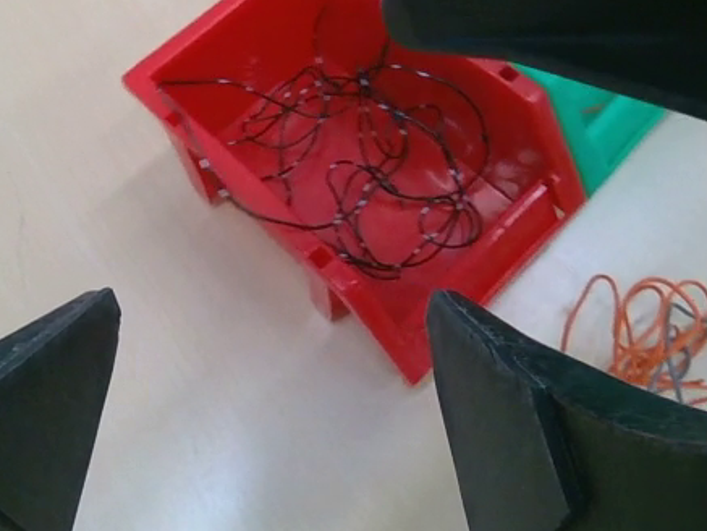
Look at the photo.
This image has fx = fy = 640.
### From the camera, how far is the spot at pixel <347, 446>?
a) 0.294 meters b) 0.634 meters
a

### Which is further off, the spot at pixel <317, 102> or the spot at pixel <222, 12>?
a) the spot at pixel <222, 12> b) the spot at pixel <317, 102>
b

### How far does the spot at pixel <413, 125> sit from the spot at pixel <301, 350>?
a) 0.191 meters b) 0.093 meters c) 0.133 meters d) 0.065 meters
c

